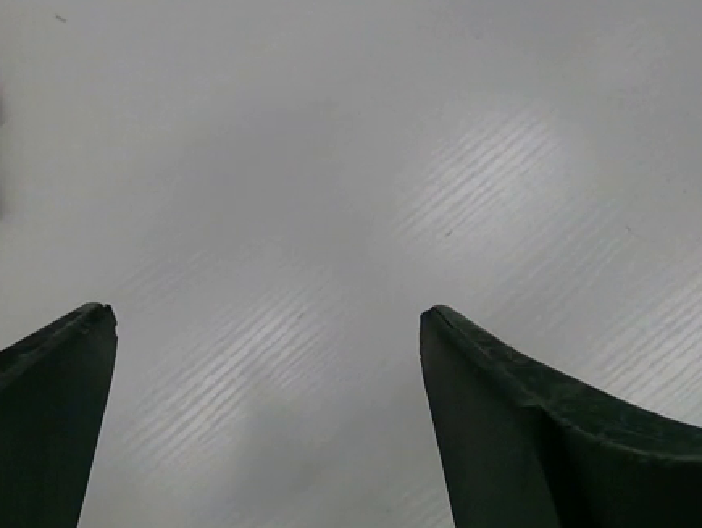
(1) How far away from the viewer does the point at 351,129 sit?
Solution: 30.6 cm
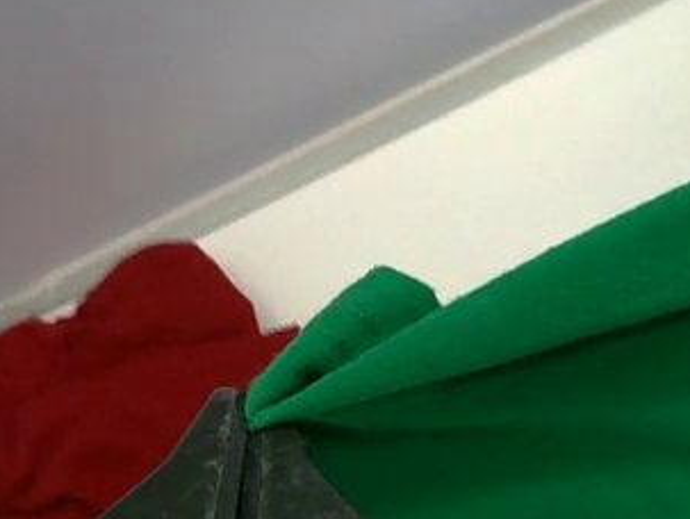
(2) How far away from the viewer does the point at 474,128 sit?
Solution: 66.9 cm
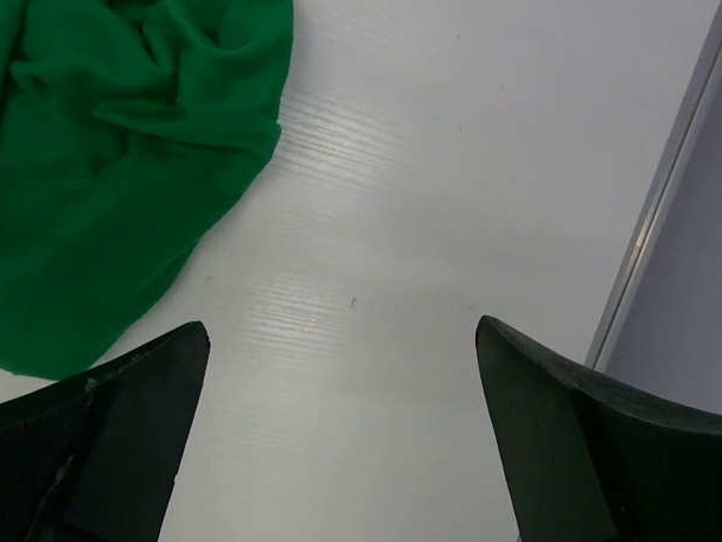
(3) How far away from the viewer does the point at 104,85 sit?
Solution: 19.2 cm
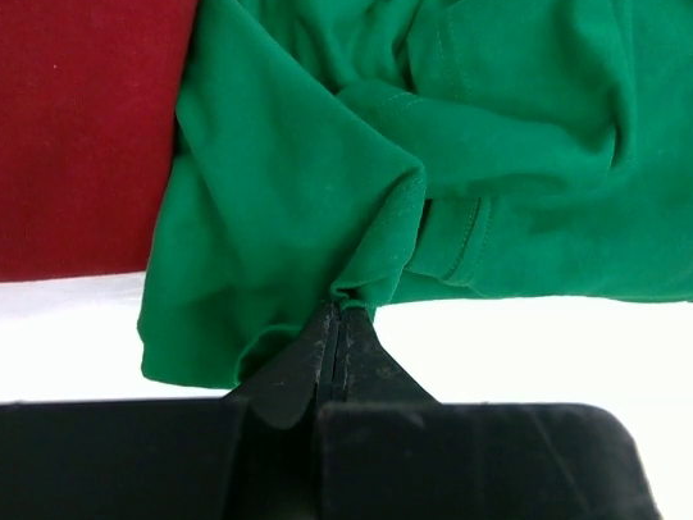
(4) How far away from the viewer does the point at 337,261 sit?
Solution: 16.0 cm
